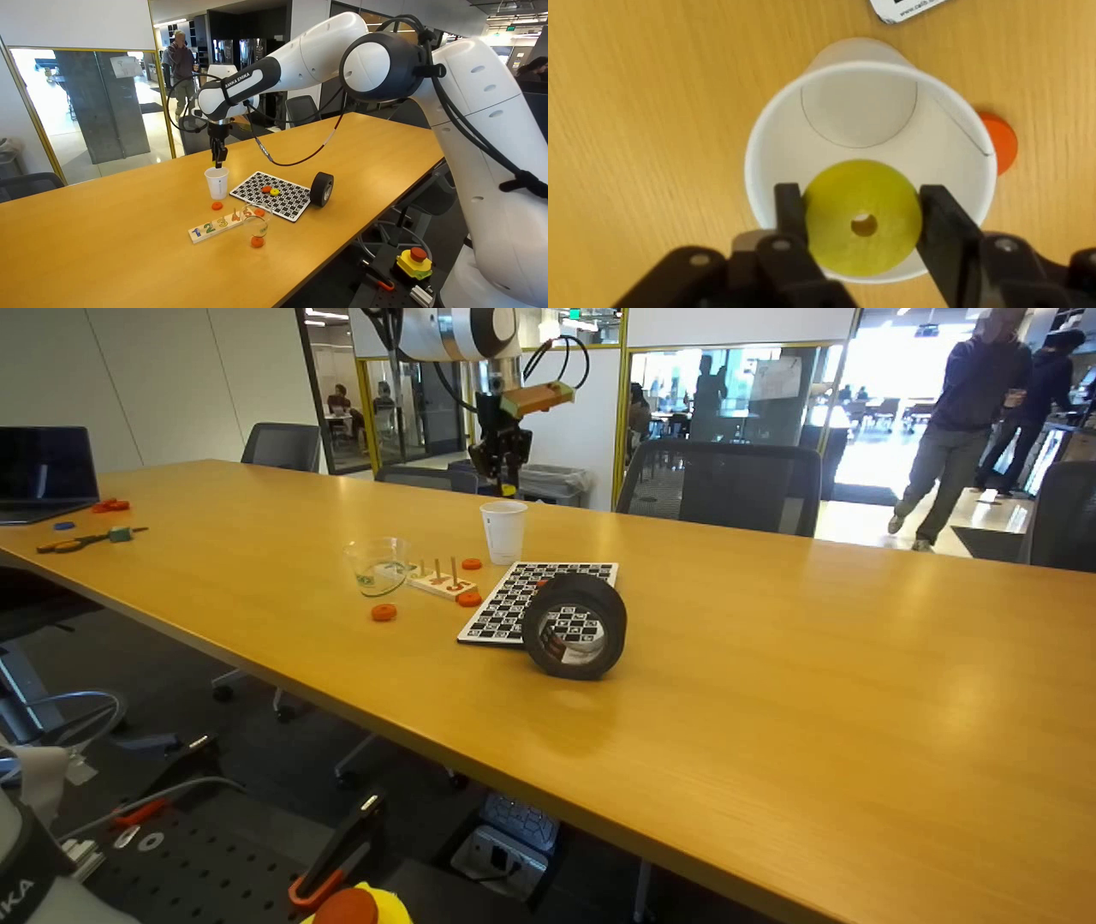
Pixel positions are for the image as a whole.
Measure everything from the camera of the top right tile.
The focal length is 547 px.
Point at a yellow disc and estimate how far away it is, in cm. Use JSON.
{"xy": [855, 189], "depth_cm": 15.8}
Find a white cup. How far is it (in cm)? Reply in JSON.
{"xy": [857, 112], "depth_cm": 29.0}
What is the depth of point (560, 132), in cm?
32.8
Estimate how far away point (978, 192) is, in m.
0.205
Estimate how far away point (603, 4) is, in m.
0.293
